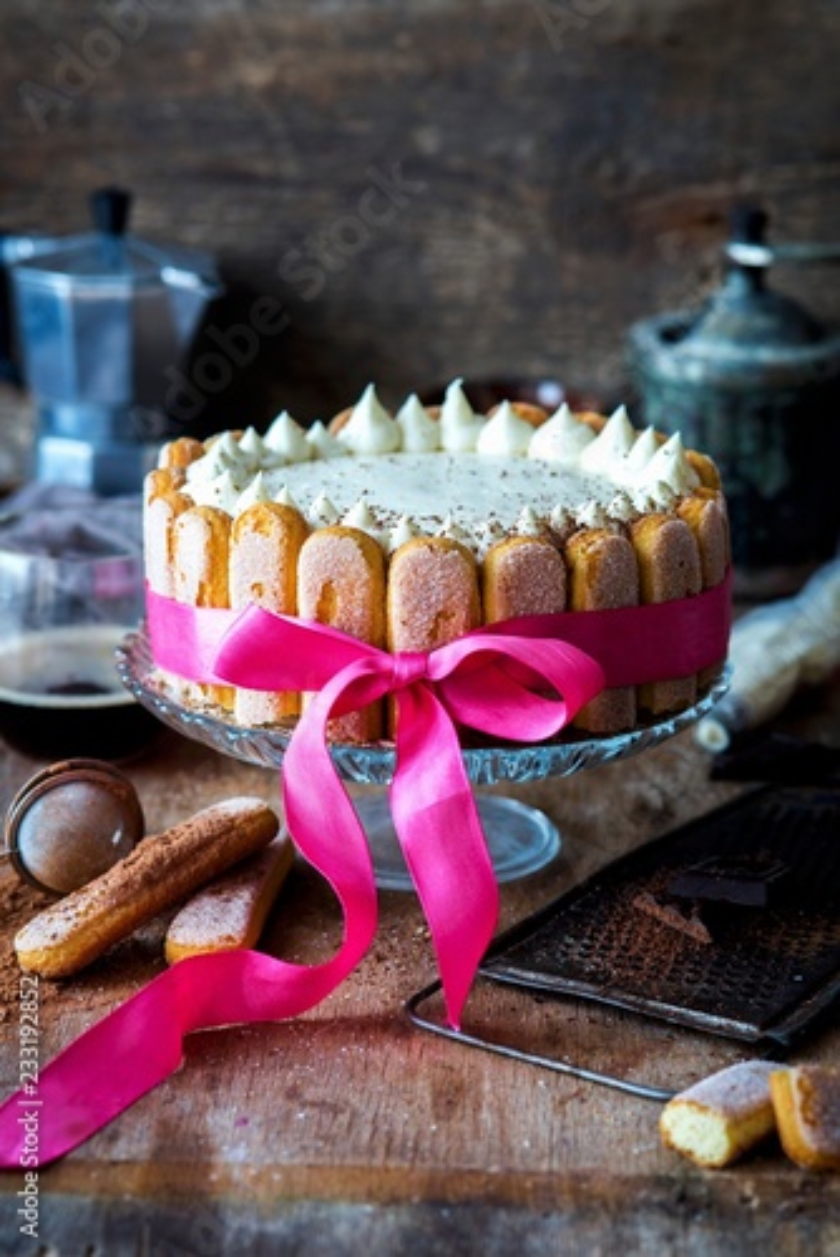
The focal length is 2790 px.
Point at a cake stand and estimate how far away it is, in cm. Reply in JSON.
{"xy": [378, 765], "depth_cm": 105.1}
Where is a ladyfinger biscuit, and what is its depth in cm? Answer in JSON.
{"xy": [142, 886], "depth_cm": 105.4}
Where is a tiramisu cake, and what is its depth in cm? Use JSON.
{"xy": [433, 531], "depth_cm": 105.6}
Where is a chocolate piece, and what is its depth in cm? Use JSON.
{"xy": [733, 881], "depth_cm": 105.6}
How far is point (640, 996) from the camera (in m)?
1.013
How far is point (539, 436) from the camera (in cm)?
116.7
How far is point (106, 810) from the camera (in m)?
1.107
